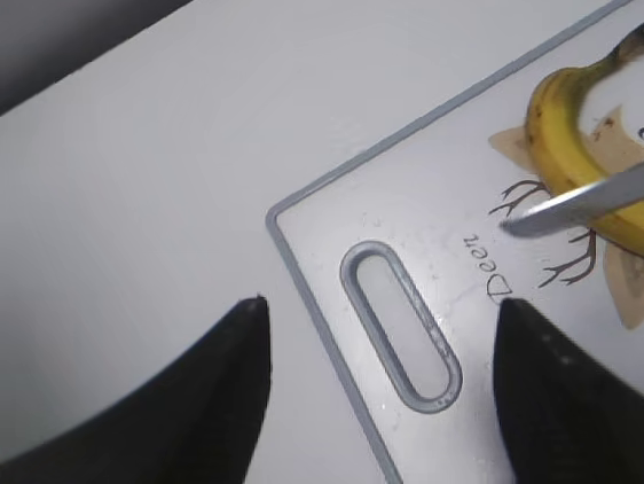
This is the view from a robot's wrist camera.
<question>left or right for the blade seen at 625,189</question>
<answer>right</answer>
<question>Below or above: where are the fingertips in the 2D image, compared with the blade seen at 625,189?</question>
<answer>below</answer>
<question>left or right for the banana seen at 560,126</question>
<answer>right</answer>
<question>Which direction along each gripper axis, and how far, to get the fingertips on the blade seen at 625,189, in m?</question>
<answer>0.141 m to the right, 0.039 m down, 0.200 m forward</answer>
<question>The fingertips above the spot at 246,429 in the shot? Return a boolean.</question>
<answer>true</answer>
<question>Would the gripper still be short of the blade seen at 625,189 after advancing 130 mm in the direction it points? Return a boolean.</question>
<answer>true</answer>
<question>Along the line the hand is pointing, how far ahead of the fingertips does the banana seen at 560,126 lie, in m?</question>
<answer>0.230 m</answer>
